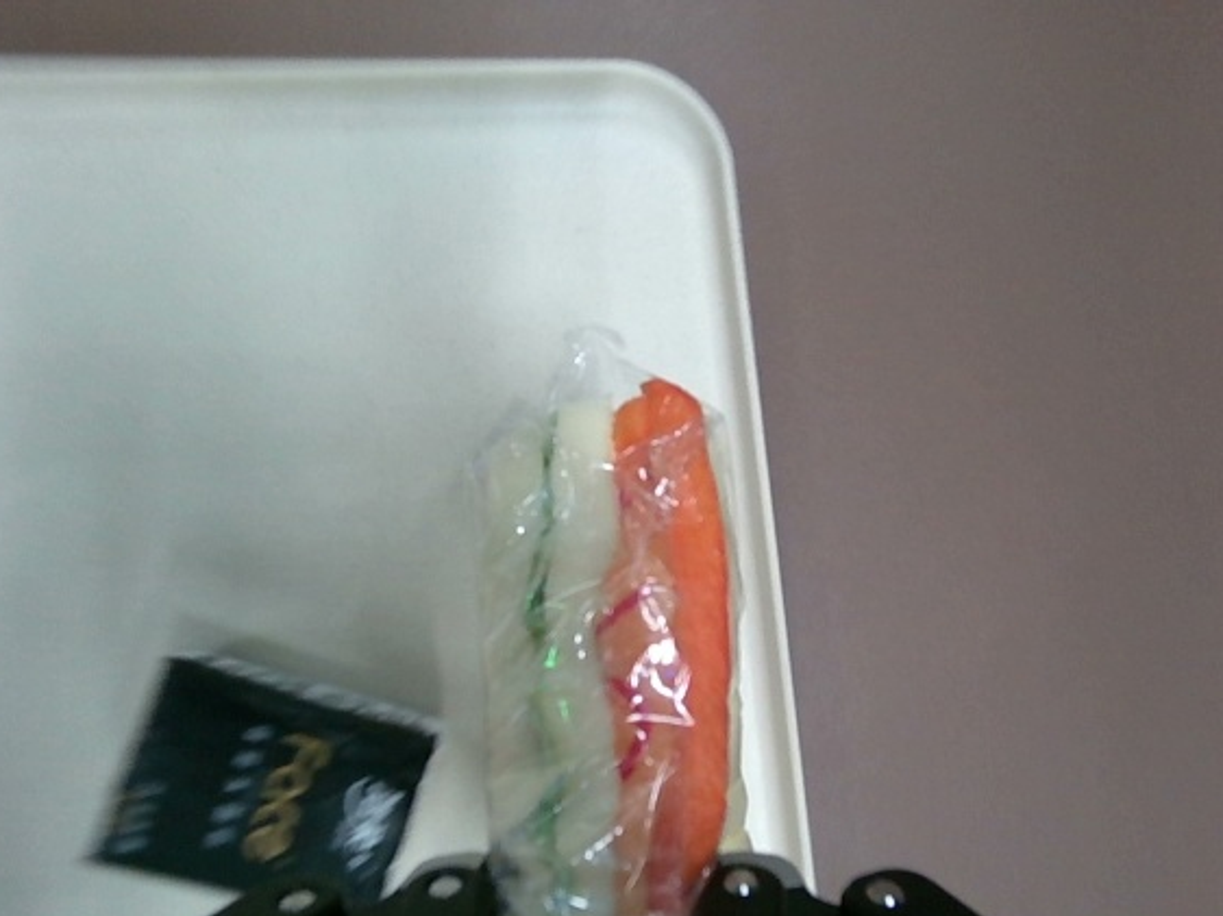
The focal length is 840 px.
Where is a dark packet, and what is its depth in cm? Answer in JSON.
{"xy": [266, 773], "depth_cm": 21.6}
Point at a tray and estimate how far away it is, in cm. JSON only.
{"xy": [297, 327], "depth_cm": 24.8}
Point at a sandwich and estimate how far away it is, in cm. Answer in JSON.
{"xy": [614, 653], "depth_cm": 13.1}
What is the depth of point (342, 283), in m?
0.251
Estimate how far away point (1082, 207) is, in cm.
30.3
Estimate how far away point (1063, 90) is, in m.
0.303
